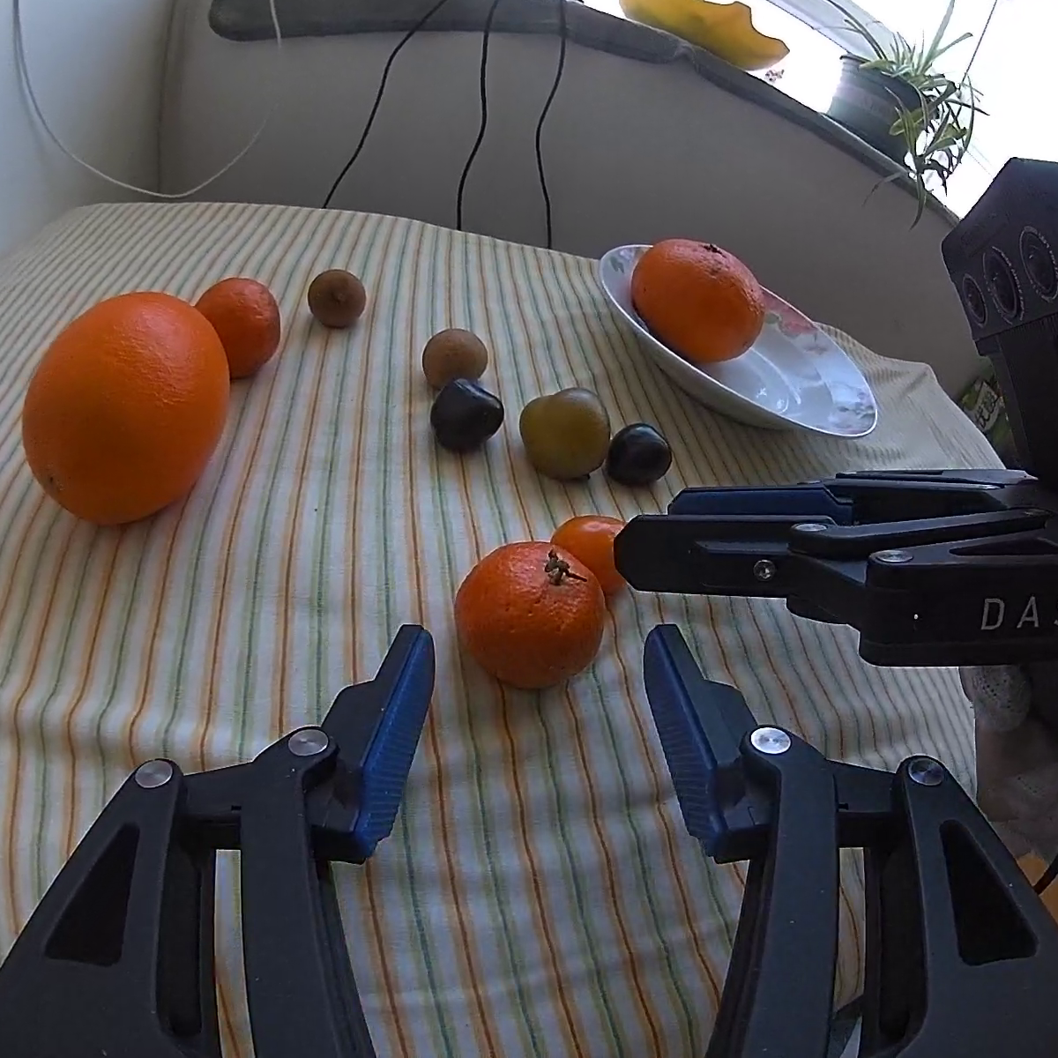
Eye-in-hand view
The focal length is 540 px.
Is the small kumquat on the right-hand or left-hand side of the white flowered plate near x=815, y=405 in this picture?
Left
If the stemmed tangerine were picked up and set down at the white flowered plate near x=815, y=405, which way would it have moved across the image: left or right?
Right
Up or down in the image: which way must the stemmed tangerine move to reach the white flowered plate near x=815, y=405?
Up
If the white flowered plate near x=815, y=405 were pushed to the small kumquat, would it move closer to the viewer or farther from the viewer?
Closer
Is the white flowered plate near x=815, y=405 a place that the stemmed tangerine reaches by moving closer to the camera or farther from the camera?
Farther
